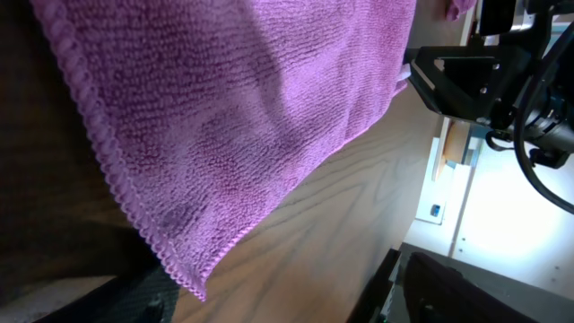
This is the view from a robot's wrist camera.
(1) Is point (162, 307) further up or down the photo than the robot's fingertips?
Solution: Down
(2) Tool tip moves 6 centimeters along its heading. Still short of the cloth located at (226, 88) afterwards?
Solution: No
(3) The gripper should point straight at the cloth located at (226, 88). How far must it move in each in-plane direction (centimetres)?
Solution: Left by 1.9 centimeters, up by 5.2 centimeters
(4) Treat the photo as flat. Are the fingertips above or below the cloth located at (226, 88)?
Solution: Below
